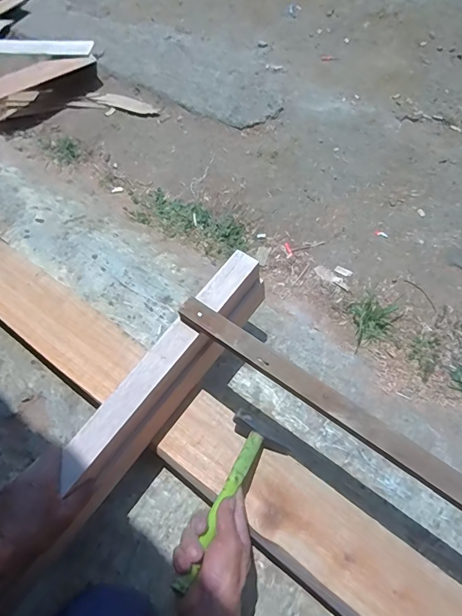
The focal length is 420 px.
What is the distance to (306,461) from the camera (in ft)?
2.151

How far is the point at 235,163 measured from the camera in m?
1.119

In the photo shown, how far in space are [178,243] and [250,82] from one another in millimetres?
616

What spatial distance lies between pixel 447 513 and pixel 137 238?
0.785 metres

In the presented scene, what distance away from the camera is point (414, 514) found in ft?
2.021

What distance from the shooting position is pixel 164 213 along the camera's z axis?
105.9cm

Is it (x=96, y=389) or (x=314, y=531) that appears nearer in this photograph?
(x=314, y=531)

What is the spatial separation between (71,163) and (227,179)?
1.488 feet

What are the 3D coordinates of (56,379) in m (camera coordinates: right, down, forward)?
(-0.322, 0.132, 0.774)

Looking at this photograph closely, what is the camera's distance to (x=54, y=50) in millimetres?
1301

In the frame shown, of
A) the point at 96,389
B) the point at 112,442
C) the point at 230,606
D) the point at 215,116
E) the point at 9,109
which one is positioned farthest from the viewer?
the point at 9,109

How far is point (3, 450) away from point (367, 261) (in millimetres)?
822

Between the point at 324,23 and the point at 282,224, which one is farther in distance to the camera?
the point at 324,23

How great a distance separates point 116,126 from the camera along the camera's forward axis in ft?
4.047

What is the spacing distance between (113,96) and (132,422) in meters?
1.108

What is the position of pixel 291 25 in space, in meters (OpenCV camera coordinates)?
(0.216, -1.002, 1.491)

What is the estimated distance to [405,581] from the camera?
1.753 ft

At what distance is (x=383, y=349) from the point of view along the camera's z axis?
825mm

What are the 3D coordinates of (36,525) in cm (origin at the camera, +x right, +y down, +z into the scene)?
(-21.6, 24.1, 46.4)

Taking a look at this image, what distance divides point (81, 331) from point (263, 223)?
0.507m

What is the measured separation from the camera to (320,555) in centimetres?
55.1

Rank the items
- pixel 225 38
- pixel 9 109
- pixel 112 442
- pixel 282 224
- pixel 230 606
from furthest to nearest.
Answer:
1. pixel 225 38
2. pixel 9 109
3. pixel 282 224
4. pixel 112 442
5. pixel 230 606

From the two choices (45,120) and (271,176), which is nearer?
(271,176)
